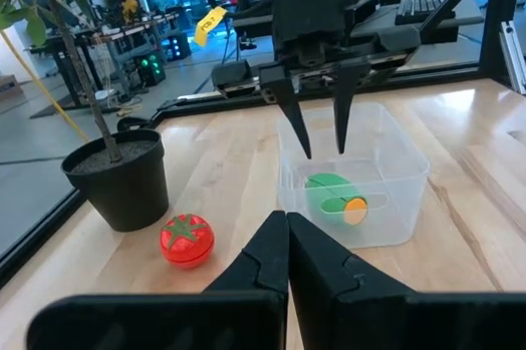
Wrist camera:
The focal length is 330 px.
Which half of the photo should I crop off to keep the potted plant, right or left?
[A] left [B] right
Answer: [B]
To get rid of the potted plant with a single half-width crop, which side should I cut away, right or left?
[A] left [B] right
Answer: [A]
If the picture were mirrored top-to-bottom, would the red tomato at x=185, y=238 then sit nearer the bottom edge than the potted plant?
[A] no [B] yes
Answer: [A]
